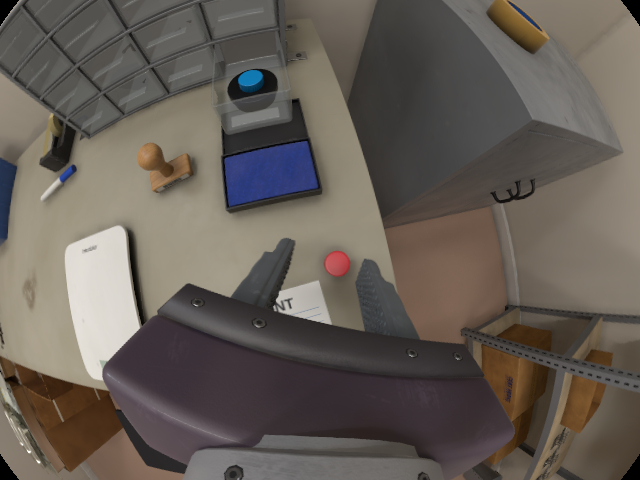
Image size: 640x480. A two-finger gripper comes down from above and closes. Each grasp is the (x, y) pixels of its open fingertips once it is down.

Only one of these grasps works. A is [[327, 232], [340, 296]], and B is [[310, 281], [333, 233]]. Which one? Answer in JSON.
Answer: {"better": "A", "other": "slips"}

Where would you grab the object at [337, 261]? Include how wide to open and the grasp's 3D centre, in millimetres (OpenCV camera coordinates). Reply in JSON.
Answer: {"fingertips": [[334, 243], [339, 285]], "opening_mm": 48, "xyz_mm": [19, 27, 258]}

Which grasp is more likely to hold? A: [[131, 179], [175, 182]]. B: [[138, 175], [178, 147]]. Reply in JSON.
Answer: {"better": "B", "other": "slips"}

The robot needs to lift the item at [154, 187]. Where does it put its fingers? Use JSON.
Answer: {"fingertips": [[137, 178], [180, 146]]}

